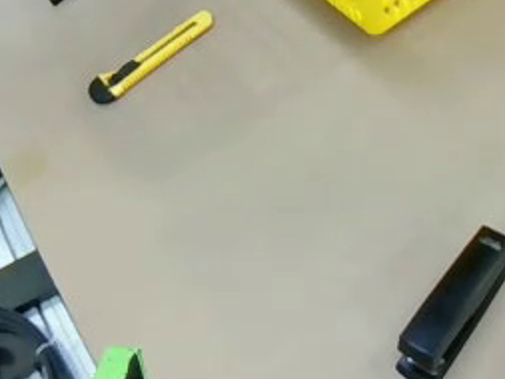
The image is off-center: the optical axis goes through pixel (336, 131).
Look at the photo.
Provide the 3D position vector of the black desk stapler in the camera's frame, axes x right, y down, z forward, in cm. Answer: [7.4, 11.9, 46.4]
